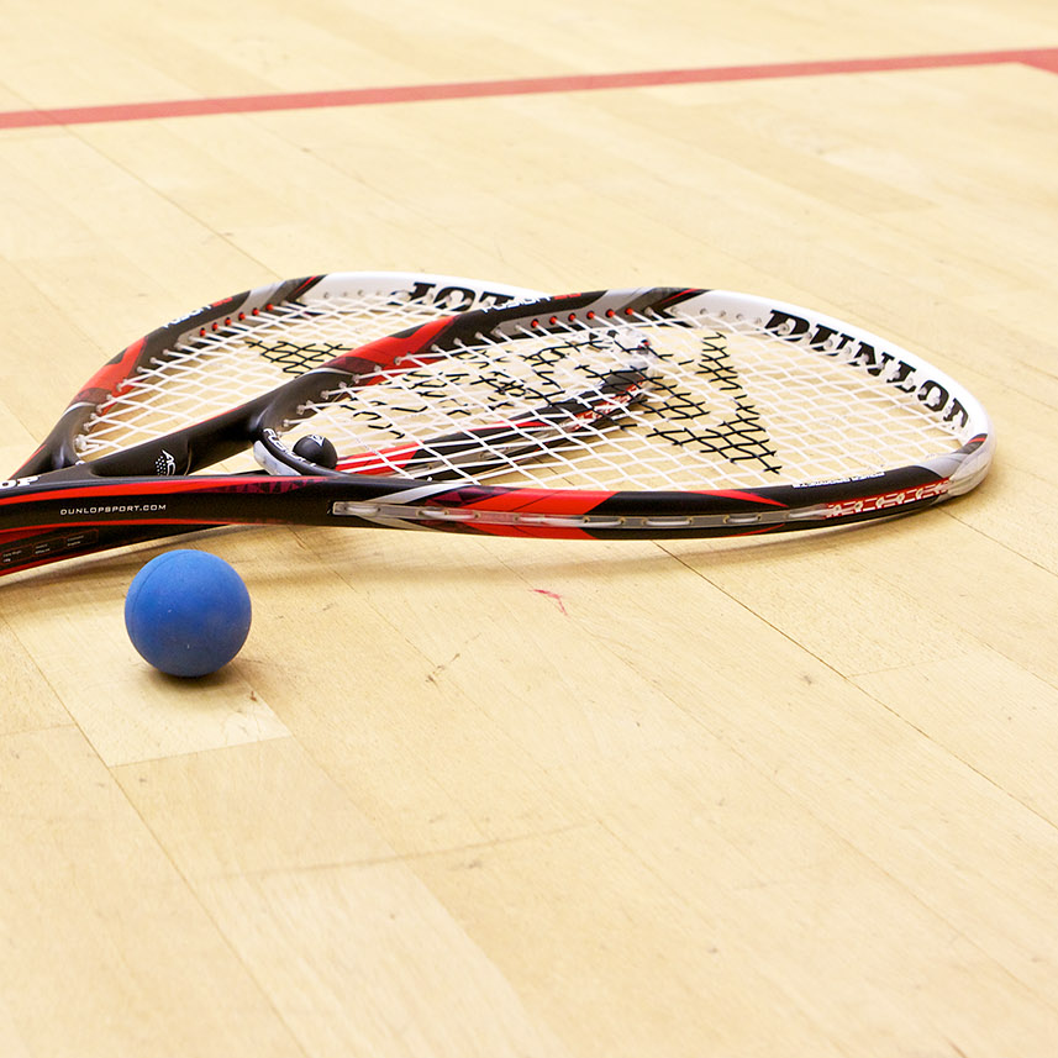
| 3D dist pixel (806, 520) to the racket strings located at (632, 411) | 15.0 centimeters |
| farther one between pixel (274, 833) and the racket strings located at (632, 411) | The racket strings located at (632, 411) |
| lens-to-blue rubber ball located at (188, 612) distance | 91.6 centimeters |
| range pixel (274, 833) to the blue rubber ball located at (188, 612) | 9.7 centimeters |
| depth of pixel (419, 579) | 102.7 centimeters |
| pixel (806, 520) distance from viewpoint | 104.5 centimeters |
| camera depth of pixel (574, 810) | 88.0 centimeters |
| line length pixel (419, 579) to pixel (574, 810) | 17.3 centimeters |
